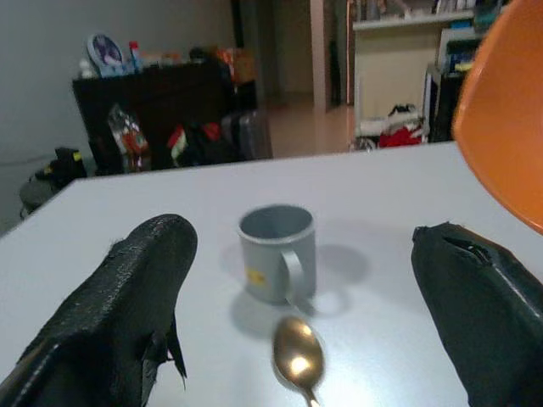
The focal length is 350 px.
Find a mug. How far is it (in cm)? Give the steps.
Position in the image: (276, 232)
Edge pixels: (275, 204), (277, 303)
Apparent span = sqrt((277 - 275)**2 + (303 - 204)**2) = 99 px
True span ~ 10.3 cm
Distance from the camera = focal length * true span / apparent span = 350 * 10.3 / 99 = 36.4 cm
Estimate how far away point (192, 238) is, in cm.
10.0
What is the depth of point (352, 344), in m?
0.30
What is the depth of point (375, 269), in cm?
38.8
